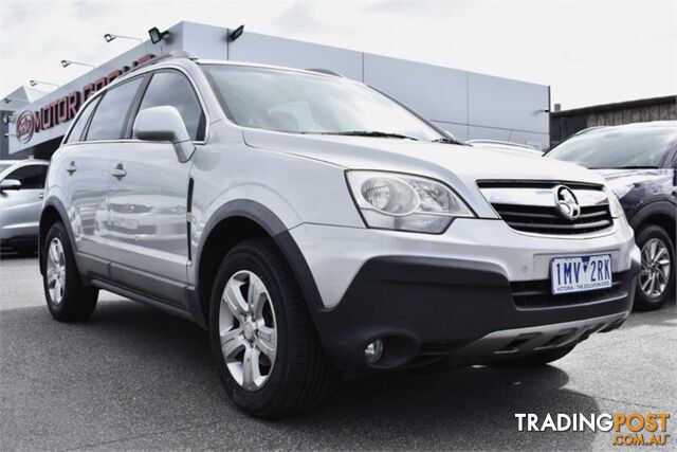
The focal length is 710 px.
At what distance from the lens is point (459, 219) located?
2.60 meters

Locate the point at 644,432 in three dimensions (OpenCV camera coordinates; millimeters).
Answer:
(1237, 833, 2869)

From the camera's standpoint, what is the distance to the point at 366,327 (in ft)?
8.31

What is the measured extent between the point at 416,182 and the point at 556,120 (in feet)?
69.7

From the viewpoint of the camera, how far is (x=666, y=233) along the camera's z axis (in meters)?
5.86

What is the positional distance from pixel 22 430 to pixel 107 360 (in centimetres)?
115

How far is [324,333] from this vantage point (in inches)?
103

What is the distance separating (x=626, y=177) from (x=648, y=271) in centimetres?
78

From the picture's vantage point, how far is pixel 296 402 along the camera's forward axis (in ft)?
9.15

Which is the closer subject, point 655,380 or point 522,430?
point 522,430

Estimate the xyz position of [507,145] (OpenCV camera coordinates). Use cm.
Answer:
(150, -71, 630)

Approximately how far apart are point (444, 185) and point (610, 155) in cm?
431

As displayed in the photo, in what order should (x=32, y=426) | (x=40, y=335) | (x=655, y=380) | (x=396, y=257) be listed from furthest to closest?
(x=40, y=335) > (x=655, y=380) > (x=32, y=426) > (x=396, y=257)

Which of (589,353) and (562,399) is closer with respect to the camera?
(562,399)

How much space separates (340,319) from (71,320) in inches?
128

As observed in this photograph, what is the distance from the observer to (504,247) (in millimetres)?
2604

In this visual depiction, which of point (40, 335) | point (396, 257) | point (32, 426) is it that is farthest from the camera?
point (40, 335)

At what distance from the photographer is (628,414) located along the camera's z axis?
310 cm

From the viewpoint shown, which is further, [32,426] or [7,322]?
[7,322]

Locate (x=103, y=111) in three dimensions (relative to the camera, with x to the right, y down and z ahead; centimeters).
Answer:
(-168, -82, 508)

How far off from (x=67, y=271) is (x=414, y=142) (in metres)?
2.98

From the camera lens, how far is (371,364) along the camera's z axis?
8.49 ft

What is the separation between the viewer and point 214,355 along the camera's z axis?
3.21 metres
